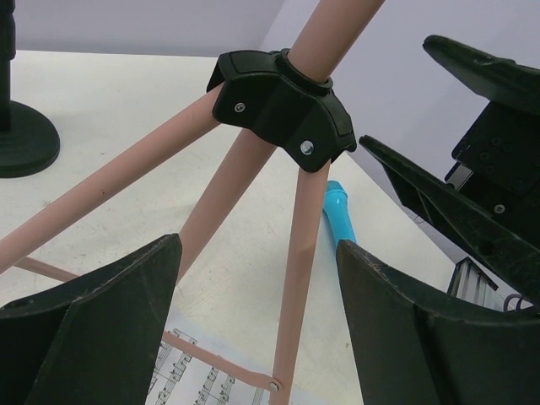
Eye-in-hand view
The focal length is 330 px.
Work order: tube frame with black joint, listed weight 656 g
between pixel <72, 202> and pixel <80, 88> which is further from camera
pixel <80, 88>

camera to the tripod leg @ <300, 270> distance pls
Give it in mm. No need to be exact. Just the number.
164

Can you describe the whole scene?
Pinkish-brown tubes held together by a black joint stand over a pale tabletop, with dark gripper fingers at the bottom corners. A blue object and a printed sheet lie on the table behind the tubes. More black mechanical parts reach in from the right, and a round black base sits at the left.

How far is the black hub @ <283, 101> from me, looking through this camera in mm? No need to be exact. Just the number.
128

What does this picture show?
It shows a close view of pinkish-brown tubes joined by a black bracket above a pale table, with dark gripper fingers in the foreground.

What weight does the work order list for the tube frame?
The work order lists a weight of 656 g.

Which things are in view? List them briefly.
Tubes, black joint, gripper fingers, blue object, printed sheet, round black base, black mechanical parts

